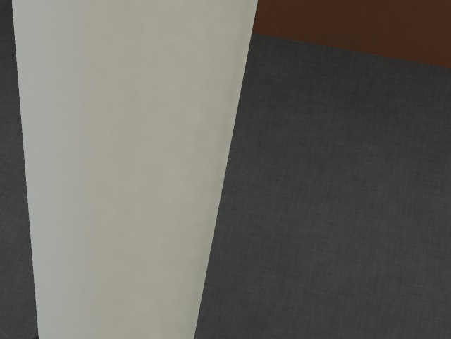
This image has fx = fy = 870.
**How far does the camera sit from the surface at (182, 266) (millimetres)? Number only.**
366

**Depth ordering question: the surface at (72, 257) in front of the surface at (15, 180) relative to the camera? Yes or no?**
yes

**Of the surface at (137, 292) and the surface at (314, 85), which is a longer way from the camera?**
surface at (314, 85)

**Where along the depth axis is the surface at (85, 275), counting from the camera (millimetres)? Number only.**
355

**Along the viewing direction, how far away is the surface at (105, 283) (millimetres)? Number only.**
357

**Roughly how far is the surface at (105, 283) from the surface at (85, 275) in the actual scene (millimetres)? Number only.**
9

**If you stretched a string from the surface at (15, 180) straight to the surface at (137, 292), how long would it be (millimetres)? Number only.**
506

